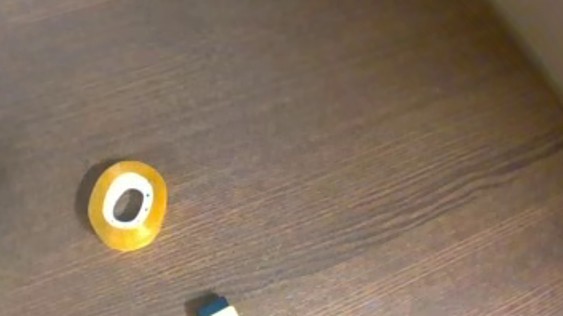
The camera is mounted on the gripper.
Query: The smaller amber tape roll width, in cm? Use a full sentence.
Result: The true width of the smaller amber tape roll is 5.0 centimeters.
